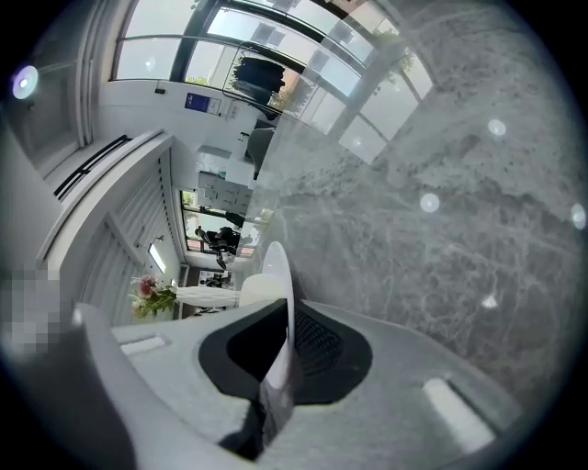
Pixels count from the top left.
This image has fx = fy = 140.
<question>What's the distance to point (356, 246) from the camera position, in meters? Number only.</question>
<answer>0.087</answer>
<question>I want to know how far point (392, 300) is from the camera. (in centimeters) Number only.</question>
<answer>6.0</answer>
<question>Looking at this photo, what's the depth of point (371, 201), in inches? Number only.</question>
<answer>3.2</answer>
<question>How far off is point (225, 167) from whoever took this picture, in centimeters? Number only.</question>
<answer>242.3</answer>
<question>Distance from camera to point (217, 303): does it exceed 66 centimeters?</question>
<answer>Nope.</answer>
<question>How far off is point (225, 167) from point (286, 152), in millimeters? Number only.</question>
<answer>2768</answer>
